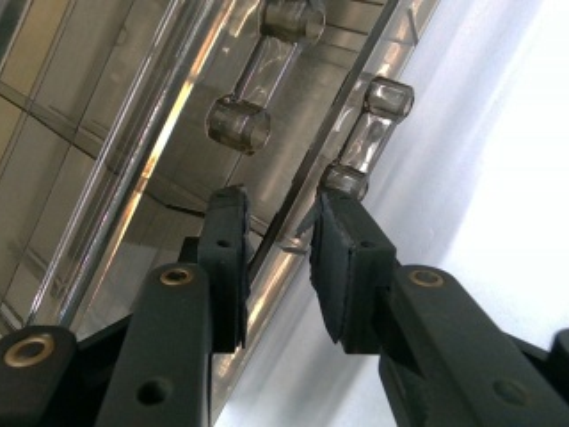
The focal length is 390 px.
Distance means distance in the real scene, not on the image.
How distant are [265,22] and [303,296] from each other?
0.360 ft

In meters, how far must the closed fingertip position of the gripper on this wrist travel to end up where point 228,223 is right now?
0.031

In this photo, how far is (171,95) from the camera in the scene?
0.073 metres

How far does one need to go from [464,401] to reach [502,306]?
9.9 cm

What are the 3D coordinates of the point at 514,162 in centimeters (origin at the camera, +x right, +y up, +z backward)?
(7.6, 1.7, -13.5)

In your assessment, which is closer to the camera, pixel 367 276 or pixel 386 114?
pixel 367 276

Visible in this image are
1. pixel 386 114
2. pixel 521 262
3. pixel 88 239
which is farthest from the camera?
pixel 521 262

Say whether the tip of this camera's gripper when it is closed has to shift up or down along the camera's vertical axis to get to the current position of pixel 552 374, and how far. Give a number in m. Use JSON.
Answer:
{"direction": "down", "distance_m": 0.019}

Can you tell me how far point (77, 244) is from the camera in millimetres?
75

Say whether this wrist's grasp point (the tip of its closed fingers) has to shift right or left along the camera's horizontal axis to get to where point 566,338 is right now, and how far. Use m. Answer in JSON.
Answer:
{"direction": "right", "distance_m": 0.043}

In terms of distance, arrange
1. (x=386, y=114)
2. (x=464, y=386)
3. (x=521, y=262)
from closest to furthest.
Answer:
(x=464, y=386) < (x=386, y=114) < (x=521, y=262)

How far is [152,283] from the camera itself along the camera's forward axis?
0.069 m

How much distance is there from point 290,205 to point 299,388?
8.7cm

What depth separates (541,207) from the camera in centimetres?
13.1

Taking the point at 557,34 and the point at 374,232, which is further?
the point at 557,34

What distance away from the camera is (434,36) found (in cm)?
14.9

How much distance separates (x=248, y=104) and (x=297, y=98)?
3.75 inches

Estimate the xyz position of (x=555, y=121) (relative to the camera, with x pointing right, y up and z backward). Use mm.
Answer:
(87, 30, -131)

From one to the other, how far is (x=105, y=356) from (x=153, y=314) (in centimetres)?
1.3

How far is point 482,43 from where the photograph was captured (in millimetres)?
143

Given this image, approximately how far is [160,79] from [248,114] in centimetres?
1.9

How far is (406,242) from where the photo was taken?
0.145 meters

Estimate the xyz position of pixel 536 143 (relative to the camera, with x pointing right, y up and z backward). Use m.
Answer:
(0.082, 0.023, -0.133)

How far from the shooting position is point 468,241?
0.139 m

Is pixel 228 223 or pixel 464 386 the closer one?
pixel 464 386

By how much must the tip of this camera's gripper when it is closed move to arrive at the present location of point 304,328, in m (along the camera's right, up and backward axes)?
(0.007, -0.041, -0.046)

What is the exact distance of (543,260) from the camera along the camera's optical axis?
0.130 meters
